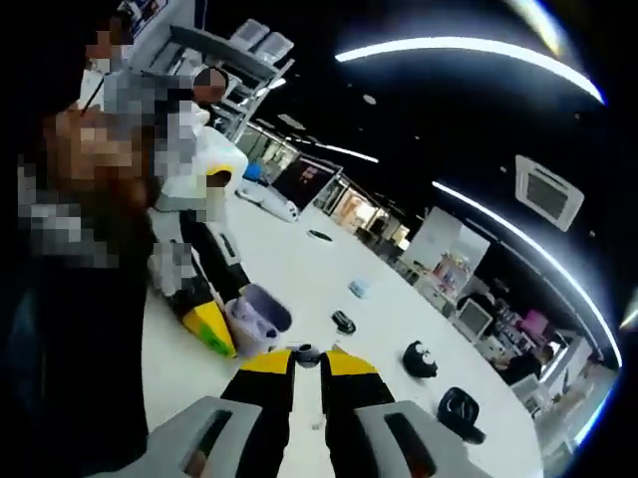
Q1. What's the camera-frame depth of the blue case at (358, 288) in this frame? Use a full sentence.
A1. Measured from the camera, the blue case at (358, 288) is 44.5 cm away.

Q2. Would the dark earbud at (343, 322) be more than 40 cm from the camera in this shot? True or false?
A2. false

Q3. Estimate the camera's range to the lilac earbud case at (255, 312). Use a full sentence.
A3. From where the picture was taken, the lilac earbud case at (255, 312) is about 15.2 cm away.

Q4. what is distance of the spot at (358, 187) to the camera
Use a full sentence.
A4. Looking through the camera, the spot at (358, 187) is about 543.4 cm away.

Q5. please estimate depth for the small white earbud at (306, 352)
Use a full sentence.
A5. Seen from the camera, the small white earbud at (306, 352) lies at a depth of 11.5 cm.

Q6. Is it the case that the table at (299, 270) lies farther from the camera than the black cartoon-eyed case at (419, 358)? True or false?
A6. true

